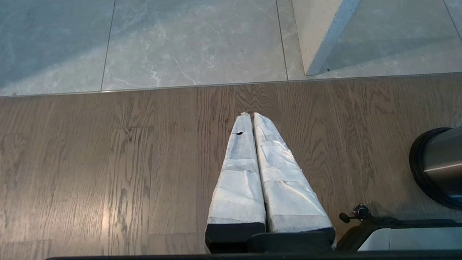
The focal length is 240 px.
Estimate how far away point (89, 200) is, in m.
0.659
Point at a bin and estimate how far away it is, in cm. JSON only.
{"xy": [438, 159], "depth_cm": 60.3}
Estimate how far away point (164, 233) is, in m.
0.629
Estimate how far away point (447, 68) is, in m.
0.771
